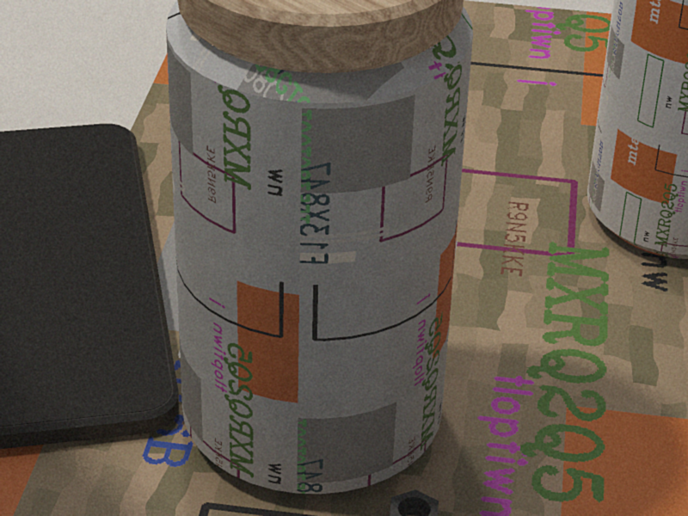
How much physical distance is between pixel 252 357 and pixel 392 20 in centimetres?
10.1

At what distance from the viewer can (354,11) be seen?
14.36 inches

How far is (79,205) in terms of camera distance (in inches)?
21.57

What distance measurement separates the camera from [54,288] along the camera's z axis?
1.676ft

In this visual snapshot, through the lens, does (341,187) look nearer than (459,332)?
Yes

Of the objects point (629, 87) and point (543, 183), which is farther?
point (543, 183)

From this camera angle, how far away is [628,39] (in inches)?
20.10

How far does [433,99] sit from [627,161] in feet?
0.531

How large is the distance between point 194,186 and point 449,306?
0.272ft

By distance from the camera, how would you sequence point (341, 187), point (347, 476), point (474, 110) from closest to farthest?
1. point (341, 187)
2. point (347, 476)
3. point (474, 110)

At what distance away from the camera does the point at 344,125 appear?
37.5cm

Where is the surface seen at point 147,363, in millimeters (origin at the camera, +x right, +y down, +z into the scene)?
(-58, 31, 483)

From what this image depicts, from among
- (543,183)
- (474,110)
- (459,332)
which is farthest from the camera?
(474,110)

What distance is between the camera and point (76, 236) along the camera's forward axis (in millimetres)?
534

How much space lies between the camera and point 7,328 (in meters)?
0.494

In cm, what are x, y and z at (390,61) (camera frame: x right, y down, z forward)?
(1.1, -4.5, 37.3)

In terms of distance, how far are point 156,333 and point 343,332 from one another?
0.100 meters

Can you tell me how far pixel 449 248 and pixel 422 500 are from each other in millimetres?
71

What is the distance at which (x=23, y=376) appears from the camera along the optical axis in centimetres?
47.7

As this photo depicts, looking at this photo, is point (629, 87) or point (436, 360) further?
point (629, 87)

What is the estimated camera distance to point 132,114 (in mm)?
612

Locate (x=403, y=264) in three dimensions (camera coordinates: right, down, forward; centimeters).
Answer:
(1.5, 0.2, 40.7)
